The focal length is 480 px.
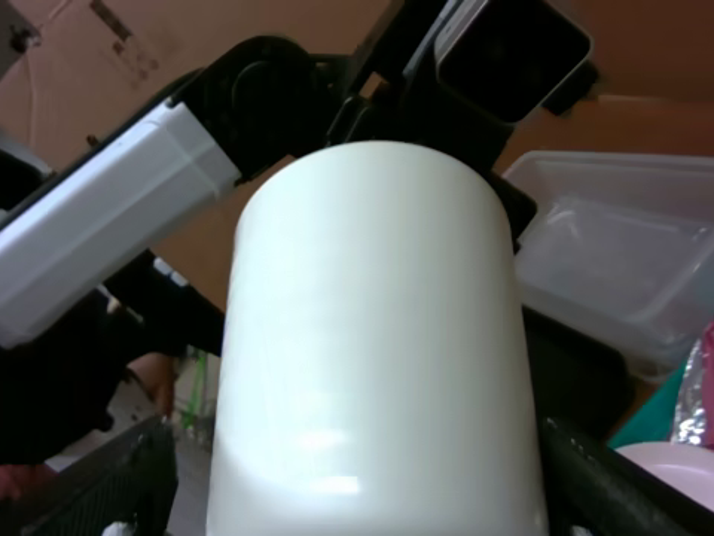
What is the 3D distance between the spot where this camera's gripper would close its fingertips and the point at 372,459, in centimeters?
2.5

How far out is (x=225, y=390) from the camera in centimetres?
9.0

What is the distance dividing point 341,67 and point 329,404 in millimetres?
245

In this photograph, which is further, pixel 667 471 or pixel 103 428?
pixel 667 471

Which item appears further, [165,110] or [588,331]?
[588,331]

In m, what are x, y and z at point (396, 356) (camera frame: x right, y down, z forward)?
(0.006, 0.014, 0.077)

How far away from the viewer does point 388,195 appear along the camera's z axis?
0.092 m

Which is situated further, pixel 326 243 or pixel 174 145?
pixel 174 145

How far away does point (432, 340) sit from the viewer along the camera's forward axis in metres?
0.079

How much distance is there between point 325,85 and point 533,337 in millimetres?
454

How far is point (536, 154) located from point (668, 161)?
0.636ft

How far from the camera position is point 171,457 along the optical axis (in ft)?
0.311

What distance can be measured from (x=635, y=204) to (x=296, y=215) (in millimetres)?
608

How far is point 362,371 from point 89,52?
2.862ft

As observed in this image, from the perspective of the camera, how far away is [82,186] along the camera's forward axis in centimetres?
24.9

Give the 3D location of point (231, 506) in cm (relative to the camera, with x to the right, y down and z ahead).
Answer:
(-2.0, 3.9, 7.8)

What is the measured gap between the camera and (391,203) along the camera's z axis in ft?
0.301

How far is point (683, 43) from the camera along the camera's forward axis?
651 millimetres

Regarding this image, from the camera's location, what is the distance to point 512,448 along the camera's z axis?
8.0cm

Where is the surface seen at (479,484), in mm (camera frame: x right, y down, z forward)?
(18, 33, 73)

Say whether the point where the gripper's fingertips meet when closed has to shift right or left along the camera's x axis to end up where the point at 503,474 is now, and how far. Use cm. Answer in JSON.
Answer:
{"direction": "right", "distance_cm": 2.4}

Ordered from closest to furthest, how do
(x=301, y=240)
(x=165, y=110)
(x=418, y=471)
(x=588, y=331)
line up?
1. (x=418, y=471)
2. (x=301, y=240)
3. (x=165, y=110)
4. (x=588, y=331)

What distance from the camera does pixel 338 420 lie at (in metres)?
0.074

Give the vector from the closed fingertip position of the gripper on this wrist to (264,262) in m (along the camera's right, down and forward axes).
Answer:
(-0.017, -0.035, 0.001)

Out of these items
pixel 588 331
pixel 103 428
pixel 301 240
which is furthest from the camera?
pixel 588 331

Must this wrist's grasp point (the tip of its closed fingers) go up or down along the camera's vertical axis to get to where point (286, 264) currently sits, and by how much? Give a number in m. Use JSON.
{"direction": "up", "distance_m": 0.035}

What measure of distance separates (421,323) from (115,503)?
0.055 meters
